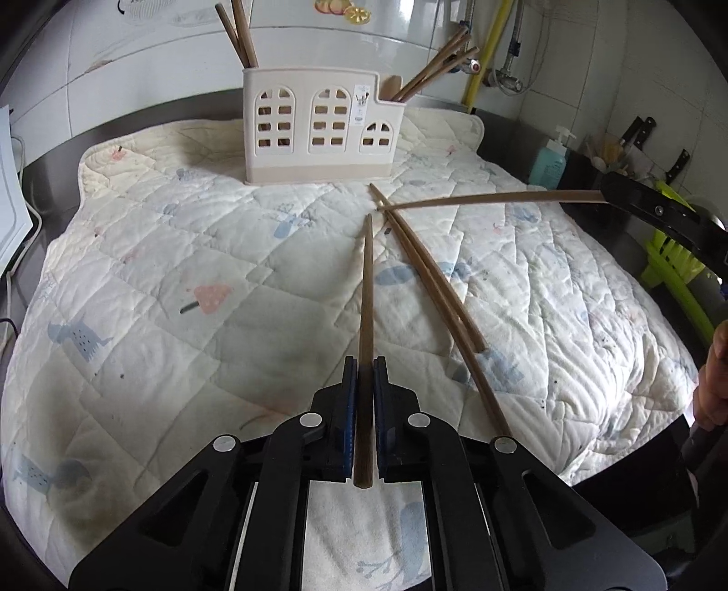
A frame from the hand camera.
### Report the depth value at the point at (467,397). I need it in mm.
About 148 mm

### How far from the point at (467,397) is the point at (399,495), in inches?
About 2.7 in

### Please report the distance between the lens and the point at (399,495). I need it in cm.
About 10.6 cm

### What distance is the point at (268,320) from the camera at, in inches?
About 6.6 in

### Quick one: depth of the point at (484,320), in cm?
About 19.3 cm

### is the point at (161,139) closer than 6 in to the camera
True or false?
False

